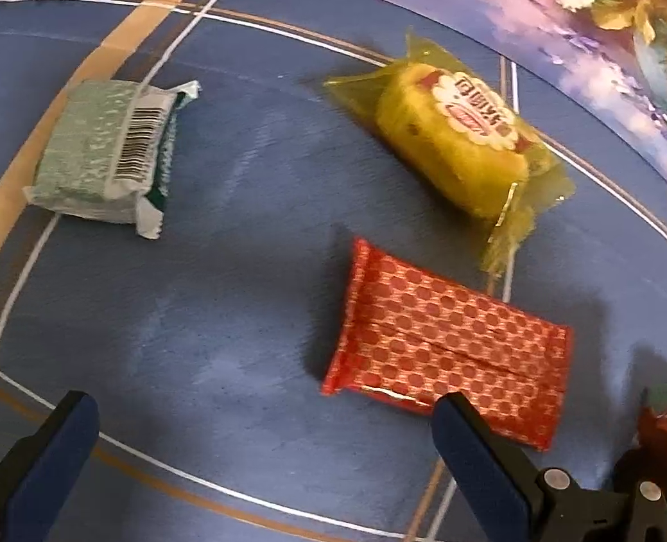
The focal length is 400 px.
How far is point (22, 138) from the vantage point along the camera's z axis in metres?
0.147

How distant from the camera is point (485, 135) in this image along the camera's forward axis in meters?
0.147

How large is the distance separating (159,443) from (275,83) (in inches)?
6.87

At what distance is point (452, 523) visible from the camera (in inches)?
5.43

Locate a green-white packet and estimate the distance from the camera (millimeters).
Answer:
(108, 149), 128 millimeters

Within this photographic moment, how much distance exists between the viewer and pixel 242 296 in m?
0.148

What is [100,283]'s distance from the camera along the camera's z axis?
0.448 feet

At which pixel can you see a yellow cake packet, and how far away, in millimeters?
(458, 140), 148 millimeters

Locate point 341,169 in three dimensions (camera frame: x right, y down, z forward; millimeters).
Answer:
(5, -46, 175)

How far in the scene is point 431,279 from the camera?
0.512ft

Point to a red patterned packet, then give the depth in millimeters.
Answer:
[448, 345], 149 millimeters

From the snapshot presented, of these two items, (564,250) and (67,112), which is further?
(564,250)

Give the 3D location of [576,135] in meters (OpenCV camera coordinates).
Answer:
(0.177, -0.095, 0.230)

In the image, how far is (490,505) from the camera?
0.076 m

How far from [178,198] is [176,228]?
1.4cm

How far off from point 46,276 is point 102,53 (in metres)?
0.135

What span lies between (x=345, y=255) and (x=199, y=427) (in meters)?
0.089

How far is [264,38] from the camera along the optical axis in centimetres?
19.5

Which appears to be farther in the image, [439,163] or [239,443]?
[439,163]

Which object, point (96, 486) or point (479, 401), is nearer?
point (96, 486)
